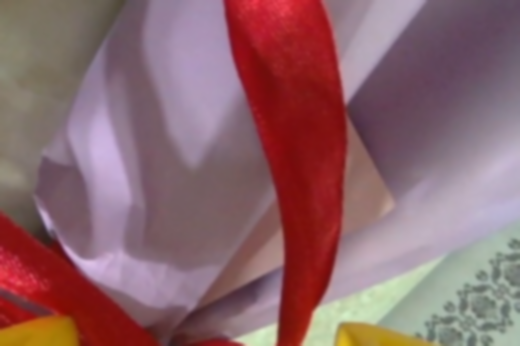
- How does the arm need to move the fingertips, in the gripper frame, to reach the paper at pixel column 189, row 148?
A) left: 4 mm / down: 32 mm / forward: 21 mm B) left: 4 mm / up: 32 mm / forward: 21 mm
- B
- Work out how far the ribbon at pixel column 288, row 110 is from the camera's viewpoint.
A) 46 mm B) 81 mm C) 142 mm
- B
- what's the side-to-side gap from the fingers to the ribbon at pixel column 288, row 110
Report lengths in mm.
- right: 13 mm
